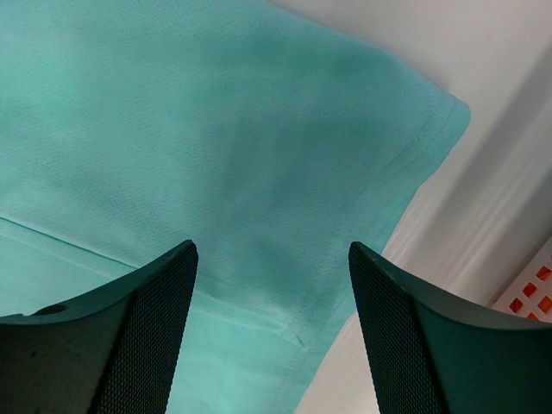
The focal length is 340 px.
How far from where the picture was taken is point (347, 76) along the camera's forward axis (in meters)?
0.148

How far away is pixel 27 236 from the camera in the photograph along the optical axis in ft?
0.568

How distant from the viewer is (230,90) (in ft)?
0.492

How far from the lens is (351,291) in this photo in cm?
18.8

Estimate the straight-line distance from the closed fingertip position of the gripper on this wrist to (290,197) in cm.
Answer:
3.0

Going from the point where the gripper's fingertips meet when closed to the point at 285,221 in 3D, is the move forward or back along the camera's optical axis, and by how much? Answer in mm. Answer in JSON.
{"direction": "forward", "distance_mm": 21}

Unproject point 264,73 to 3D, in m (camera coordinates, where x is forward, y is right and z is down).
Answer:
(0.147, -0.006, -0.058)

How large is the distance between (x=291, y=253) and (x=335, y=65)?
0.092 meters

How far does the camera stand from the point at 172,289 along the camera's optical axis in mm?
113

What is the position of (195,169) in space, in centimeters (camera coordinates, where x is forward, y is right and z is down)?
(16.2, -3.9, -1.8)

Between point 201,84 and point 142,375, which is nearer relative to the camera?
point 142,375

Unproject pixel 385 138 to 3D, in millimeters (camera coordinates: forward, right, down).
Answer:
(155, 50, -31)

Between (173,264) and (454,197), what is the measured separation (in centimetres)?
14.1

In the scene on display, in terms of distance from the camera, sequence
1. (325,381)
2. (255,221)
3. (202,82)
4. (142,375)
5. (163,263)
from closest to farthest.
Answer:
(142,375) < (163,263) < (202,82) < (255,221) < (325,381)

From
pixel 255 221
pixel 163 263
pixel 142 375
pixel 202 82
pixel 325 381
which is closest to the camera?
pixel 142 375

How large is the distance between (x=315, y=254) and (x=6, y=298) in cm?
17.3

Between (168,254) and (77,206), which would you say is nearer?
(168,254)

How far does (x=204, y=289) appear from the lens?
0.180m

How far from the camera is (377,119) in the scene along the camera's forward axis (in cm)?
15.3

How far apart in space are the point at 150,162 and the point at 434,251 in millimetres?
154

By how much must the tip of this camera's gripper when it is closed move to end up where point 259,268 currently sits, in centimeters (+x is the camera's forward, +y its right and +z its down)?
(2.7, -0.7, 1.4)

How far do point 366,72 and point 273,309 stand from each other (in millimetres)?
128

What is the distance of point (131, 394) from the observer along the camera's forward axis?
83mm

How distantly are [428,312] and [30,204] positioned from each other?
0.603 ft

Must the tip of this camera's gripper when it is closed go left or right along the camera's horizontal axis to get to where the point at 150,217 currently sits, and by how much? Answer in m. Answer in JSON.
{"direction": "left", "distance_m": 0.061}

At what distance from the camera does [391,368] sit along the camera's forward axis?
94mm
